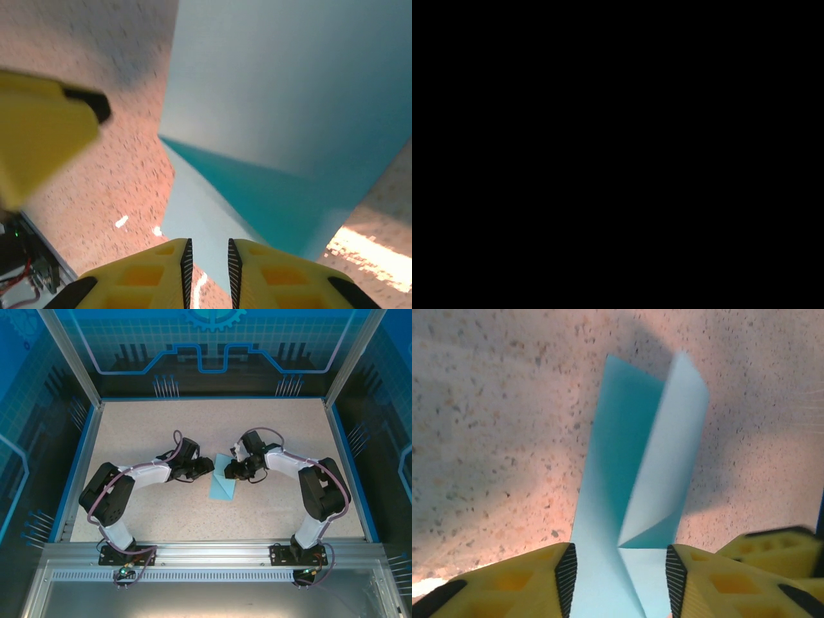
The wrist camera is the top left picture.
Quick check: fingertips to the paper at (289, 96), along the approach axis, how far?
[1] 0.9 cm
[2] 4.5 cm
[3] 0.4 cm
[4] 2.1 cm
2
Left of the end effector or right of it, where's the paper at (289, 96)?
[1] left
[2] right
2
